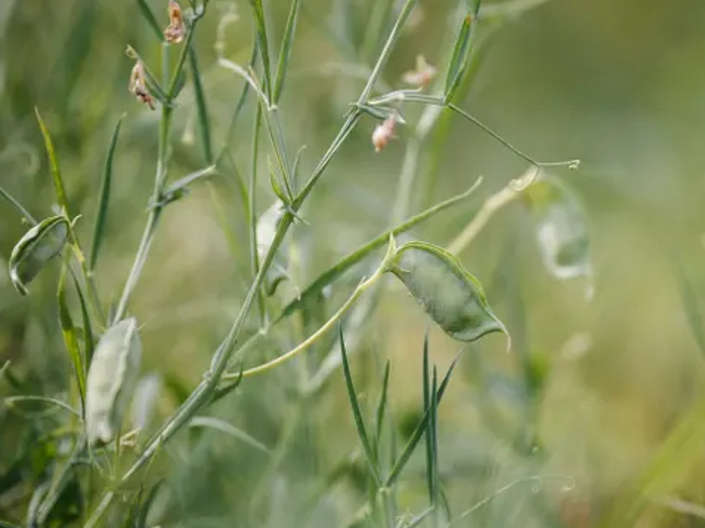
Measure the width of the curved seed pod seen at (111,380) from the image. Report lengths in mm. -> The curved seed pod seen at (111,380): about 10mm.
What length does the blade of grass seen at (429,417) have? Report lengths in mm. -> 43mm.
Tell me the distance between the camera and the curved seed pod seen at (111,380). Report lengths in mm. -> Somewhere near 362mm.
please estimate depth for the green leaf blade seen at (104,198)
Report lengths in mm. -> About 428mm.
